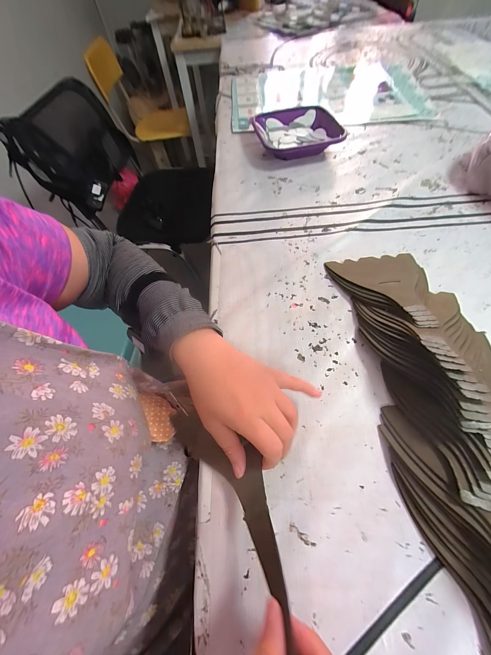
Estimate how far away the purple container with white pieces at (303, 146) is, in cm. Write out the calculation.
Endpoints: (259, 140), (341, 125)
Actual size ≈ 19.8 cm
Size in the image = √((341 − 259)² + (140 − 125)²) = 83 px
Focal length ≈ 240 px
Depth = focal length × actual size ÷ size in the image = 240 × 19.8 ÷ 83 = 57.3 cm
